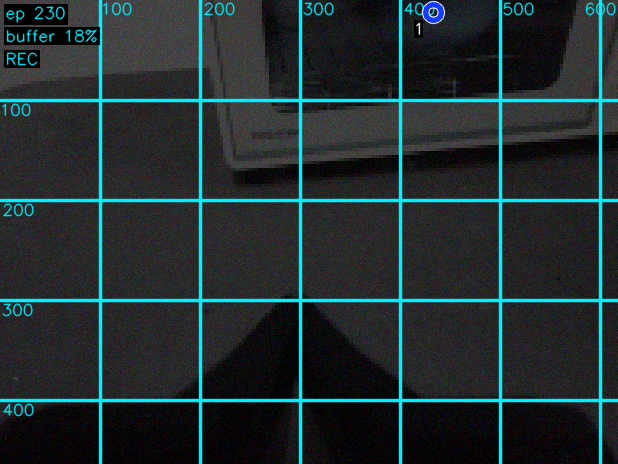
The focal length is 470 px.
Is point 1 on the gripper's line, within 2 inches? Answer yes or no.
No
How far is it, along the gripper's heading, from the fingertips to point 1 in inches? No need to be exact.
Around 10 inches
